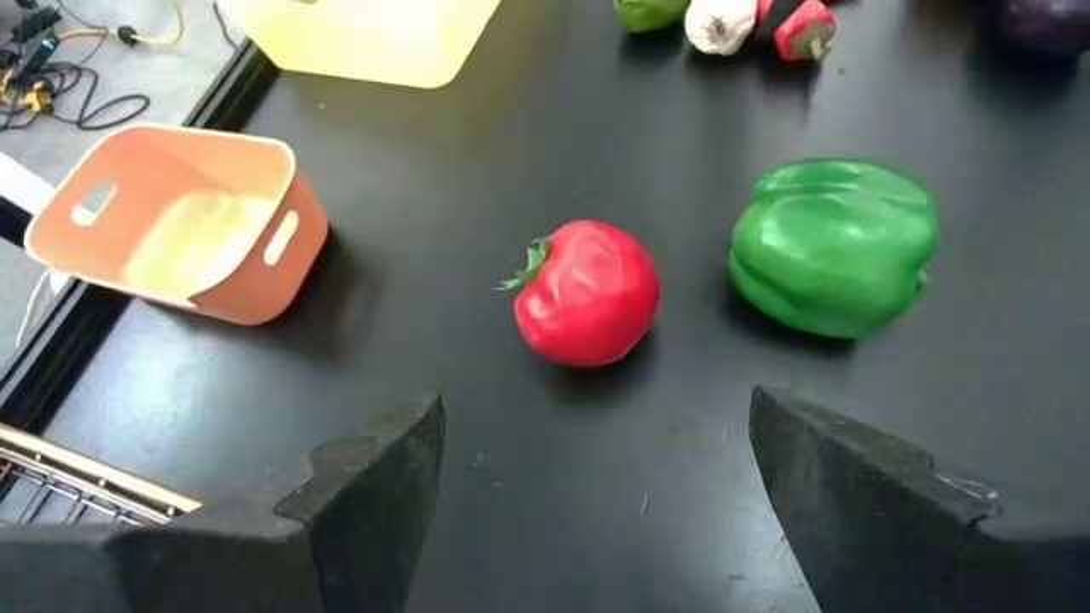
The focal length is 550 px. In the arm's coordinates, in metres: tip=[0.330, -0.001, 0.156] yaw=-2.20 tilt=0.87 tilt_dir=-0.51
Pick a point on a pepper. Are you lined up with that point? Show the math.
Pepper: at (833, 247)
Going straight down, the gripper lands at: (623, 528)
Error right in the image ~ 0.092 m
Error up in the image ~ 0.096 m
Image right, in the arm's axes = (cos(yaw), sin(yaw)) = (cos(-2.20), sin(-2.20)) = (-0.589, -0.808)
Image up, in the arm's axes = (-sin(yaw), cos(yaw)) = (0.808, -0.589)
Move = error right * image right + error up * image up = 0.092 * (-0.589, -0.808) + 0.096 * (0.808, -0.589) = (0.023, -0.131) m
New position = tip + move = (0.330, -0.001) + (0.023, -0.131) = (0.353, -0.132) m
Length of the move = sqrt(0.023**2 + (-0.131)**2) = 0.133 m
Lined up (within 0.02 m)? 0.133 >= 0.02, so no
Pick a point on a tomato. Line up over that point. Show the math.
Tomato: at (588, 295)
Going straight down, the gripper lands at: (623, 528)
Error right in the image ~ -0.007 m
Error up in the image ~ 0.085 m
Image right, in the arm's axes = (cos(yaw), sin(yaw)) = (cos(-2.20), sin(-2.20)) = (-0.589, -0.808)
Image up, in the arm's axes = (-sin(yaw), cos(yaw)) = (0.808, -0.589)
Move = error right * image right + error up * image up = -0.007 * (-0.589, -0.808) + 0.085 * (0.808, -0.589) = (0.073, -0.044) m
New position = tip + move = (0.330, -0.001) + (0.073, -0.044) = (0.403, -0.045) m
Length of the move = sqrt(0.073**2 + (-0.044)**2) = 0.085 m
Lined up before the move (within 0.02 m)? 0.085 >= 0.02, so no
